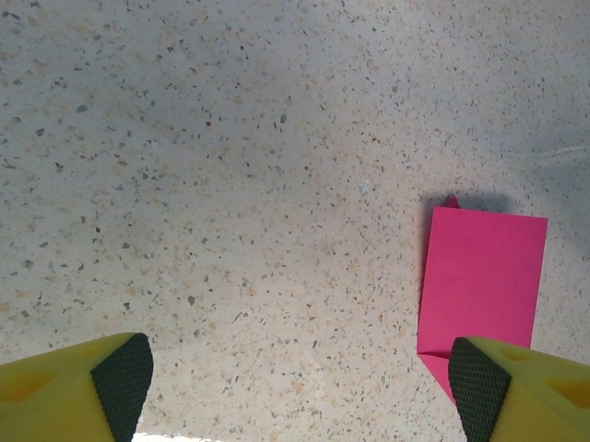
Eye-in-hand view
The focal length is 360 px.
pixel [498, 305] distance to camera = 24.5 cm
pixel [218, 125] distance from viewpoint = 17.9 cm
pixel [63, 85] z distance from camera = 15.0 cm
